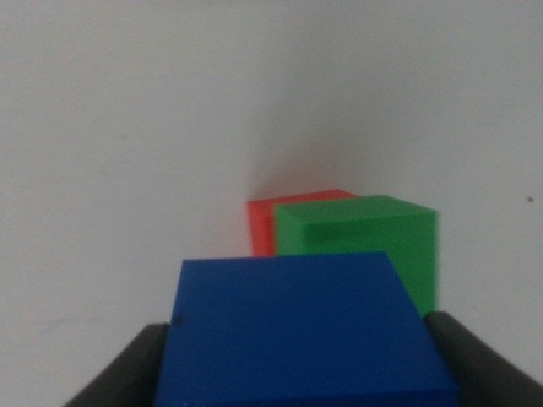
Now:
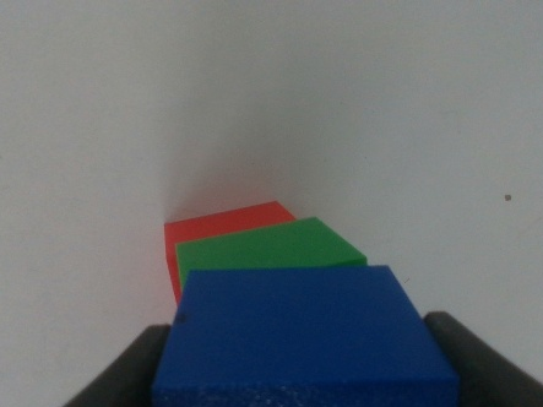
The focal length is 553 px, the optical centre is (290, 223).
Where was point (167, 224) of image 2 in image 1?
[249, 202]
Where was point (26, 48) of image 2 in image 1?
[154, 52]
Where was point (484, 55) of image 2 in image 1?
[515, 79]
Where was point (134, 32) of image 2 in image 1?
[238, 44]
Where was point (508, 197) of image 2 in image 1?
[530, 200]
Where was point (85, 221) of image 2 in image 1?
[186, 194]
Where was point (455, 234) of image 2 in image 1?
[485, 228]
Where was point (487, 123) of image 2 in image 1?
[515, 135]
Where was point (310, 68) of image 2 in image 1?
[374, 81]
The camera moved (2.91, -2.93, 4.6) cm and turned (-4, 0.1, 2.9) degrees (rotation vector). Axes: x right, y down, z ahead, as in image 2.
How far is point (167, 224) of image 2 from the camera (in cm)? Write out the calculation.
In image 1: (249, 202)
Lens distortion: small
Without the rotation = (249, 202) rotated by (4, -0.1, -2.9) degrees = (246, 165)
Parallax in x = 246 − 167 = 79 px
Pixels from centre = 246 − 290 = -44 px
Depth = (focal length × move right − pixels from centre × move ahead) ÷ parallax = (553 × 2.91 − (-44) × 4.6) ÷ 79 = (1609.23 − (-202.4)) ÷ 79 = 1811.63 ÷ 79 = 22.9 cm
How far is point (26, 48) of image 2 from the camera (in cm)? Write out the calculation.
In image 1: (154, 52)
Lens distortion: small
Without the rotation = (154, 52) rotated by (4, -0.1, -2.9) degrees = (140, 16)
Parallax in x = 140 − 26 = 114 px
Pixels from centre = 140 − 290 = -150 px
Depth = (focal length × move right − pixels from centre × move ahead) ÷ parallax = (553 × 2.91 − (-150) × 4.6) ÷ 114 = (1609.23 − (-690)) ÷ 114 = 2299.23 ÷ 114 = 20.2 cm
